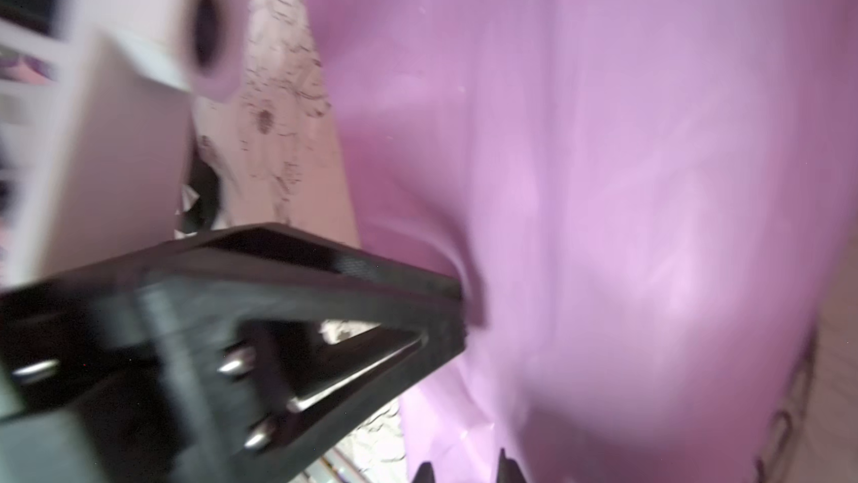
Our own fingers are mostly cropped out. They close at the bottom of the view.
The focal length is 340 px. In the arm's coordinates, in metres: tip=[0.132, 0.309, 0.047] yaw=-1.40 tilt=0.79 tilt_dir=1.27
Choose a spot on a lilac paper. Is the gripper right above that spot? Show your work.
Lilac paper: pixel (614, 155)
Going straight down, the gripper lands at: (519, 434)
Gap right in the image ≈ 0.034 m
Gap up in the image ≈ 0.077 m
Image right, in the arm's axes = (cos(yaw), sin(yaw)) = (cos(-1.40), sin(-1.40)) = (0.170, -0.985)
Image up, in the arm's axes = (-sin(yaw), cos(yaw)) = (0.985, 0.170)
Move = gap right × image right + gap up × image up = 0.034 × (0.170, -0.985) + 0.077 × (0.985, 0.170) = (0.082, -0.020) m
Target = tip + move = (0.132, 0.309) + (0.082, -0.020) = (0.214, 0.289) m
Distance to move = √(0.082² + (-0.020)²) = 0.084 m
Lined up (within 0.02 m)? 0.084 ≥ 0.02, so no
